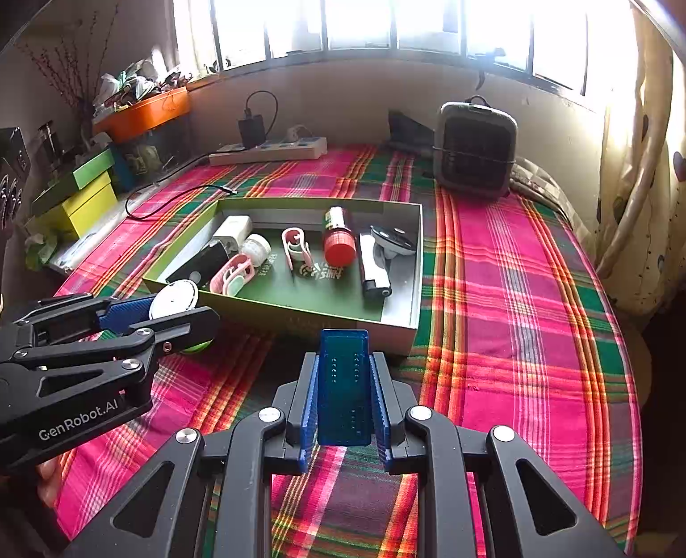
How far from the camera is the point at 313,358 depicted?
0.112 metres

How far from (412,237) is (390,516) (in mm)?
242

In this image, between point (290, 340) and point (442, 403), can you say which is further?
point (290, 340)

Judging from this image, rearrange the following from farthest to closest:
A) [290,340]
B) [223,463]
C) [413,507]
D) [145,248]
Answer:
[145,248] > [290,340] > [413,507] > [223,463]

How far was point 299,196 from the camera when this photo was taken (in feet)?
1.207

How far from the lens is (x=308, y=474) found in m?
0.129

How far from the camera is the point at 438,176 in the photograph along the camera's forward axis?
1.203 ft

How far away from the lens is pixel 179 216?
365 millimetres

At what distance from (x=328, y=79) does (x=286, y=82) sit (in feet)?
0.322

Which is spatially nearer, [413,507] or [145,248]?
[413,507]

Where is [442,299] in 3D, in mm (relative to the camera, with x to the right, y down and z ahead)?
(83, 16, 219)

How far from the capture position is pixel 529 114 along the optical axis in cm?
37.8

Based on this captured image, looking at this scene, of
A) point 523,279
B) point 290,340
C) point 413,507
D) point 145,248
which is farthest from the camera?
point 145,248

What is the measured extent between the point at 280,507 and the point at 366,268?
0.190m

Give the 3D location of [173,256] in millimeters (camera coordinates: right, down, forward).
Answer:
(-175, -25, 246)

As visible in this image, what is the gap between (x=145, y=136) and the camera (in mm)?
460

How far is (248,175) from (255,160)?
74 mm

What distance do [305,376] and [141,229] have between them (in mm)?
423

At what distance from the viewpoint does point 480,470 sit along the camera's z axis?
0.059 m

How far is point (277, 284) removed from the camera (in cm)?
24.0

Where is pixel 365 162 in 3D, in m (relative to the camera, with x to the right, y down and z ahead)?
(0.040, -0.208, 0.459)

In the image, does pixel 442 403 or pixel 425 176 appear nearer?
pixel 442 403
